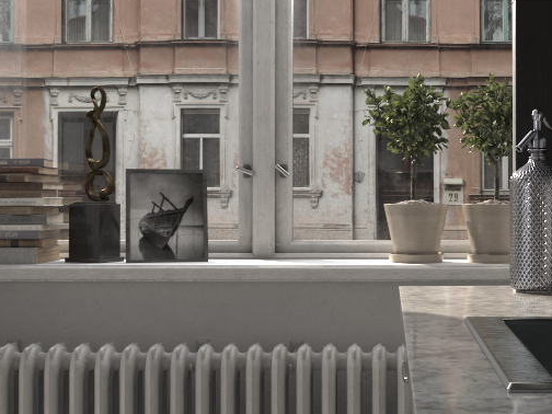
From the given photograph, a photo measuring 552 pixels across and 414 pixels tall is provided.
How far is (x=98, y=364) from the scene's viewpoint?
250 cm

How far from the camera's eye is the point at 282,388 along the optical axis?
2.45 meters

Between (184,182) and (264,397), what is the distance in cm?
63

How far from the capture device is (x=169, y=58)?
2.90 m

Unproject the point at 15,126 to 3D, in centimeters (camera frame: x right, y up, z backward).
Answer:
(-76, 24, -295)

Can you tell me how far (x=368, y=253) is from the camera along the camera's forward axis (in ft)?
9.17

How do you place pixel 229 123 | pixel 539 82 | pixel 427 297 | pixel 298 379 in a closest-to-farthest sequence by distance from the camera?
pixel 427 297 < pixel 539 82 < pixel 298 379 < pixel 229 123

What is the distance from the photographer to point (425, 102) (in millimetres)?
2556

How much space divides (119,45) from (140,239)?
61cm

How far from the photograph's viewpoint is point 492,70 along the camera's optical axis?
110 inches

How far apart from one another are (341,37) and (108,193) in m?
0.80

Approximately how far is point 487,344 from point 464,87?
5.81ft

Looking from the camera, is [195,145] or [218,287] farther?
[195,145]

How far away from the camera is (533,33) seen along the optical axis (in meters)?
1.90

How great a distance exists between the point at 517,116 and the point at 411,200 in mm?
762

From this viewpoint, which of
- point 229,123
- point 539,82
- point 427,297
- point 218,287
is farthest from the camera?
point 229,123

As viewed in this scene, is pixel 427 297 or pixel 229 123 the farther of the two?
pixel 229 123

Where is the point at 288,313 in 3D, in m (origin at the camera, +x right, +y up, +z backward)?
(0.04, -0.29, -2.63)

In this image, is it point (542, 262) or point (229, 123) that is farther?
point (229, 123)

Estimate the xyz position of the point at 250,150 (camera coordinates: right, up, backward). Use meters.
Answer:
(-0.07, 0.16, -2.85)

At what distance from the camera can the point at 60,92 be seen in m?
2.94

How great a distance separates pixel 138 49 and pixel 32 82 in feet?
1.07

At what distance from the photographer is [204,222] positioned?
2.75 meters
